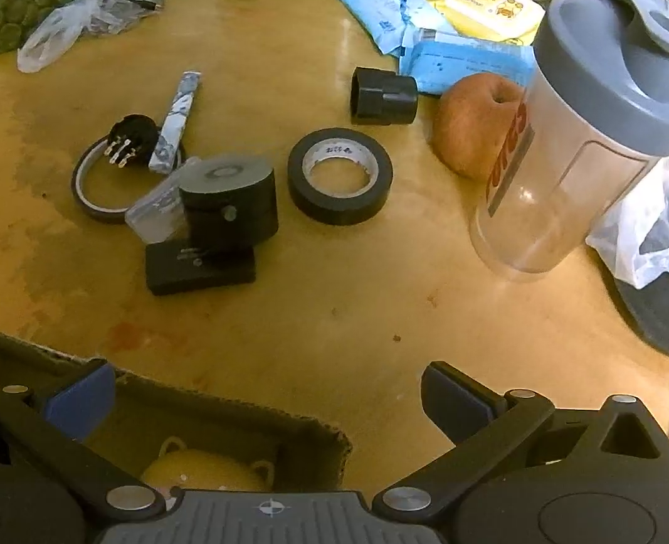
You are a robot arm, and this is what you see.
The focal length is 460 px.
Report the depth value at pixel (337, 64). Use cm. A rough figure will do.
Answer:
39 cm.
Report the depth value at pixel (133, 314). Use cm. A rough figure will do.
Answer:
28 cm.
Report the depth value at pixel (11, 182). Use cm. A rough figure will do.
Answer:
31 cm.
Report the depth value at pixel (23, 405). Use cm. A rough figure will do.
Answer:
7 cm.
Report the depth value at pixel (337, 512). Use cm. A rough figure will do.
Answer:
5 cm.
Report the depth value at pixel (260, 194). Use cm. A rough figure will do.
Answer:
26 cm.
